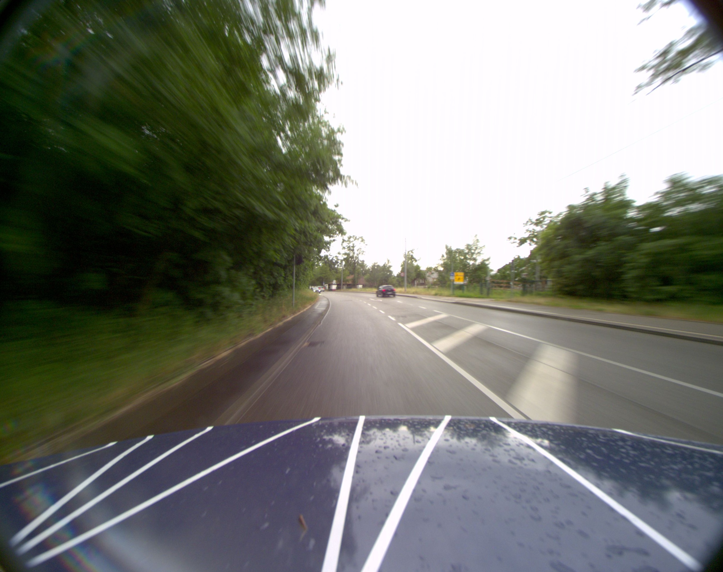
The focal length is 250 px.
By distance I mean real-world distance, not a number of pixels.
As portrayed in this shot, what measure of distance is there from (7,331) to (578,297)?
2184cm

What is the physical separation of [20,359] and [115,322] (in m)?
2.87

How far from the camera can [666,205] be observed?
11.3m

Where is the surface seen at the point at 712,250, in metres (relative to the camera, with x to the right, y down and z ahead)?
(12.11, -1.33, 8.79)

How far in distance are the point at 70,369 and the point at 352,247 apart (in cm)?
7046

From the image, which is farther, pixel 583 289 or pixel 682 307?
pixel 583 289

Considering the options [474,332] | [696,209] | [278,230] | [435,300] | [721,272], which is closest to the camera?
[278,230]

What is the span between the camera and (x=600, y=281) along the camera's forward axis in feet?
45.7

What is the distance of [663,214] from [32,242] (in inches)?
796

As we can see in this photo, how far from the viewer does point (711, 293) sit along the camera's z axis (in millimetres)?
10203

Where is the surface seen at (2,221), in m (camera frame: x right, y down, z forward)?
(-4.18, -0.78, 2.95)

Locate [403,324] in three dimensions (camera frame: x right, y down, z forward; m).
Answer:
(1.70, 1.46, 10.54)

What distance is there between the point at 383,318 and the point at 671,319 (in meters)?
10.5

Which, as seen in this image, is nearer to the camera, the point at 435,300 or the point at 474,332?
the point at 474,332

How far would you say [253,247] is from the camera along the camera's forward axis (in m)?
7.78

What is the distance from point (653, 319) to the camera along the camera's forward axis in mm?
9294

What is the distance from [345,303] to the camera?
76.5ft

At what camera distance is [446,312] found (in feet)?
45.5

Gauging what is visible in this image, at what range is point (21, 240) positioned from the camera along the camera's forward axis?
3159mm

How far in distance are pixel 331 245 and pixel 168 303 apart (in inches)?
424

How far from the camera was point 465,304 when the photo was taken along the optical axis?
56.6 feet

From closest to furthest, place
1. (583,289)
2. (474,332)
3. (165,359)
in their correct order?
(165,359)
(474,332)
(583,289)
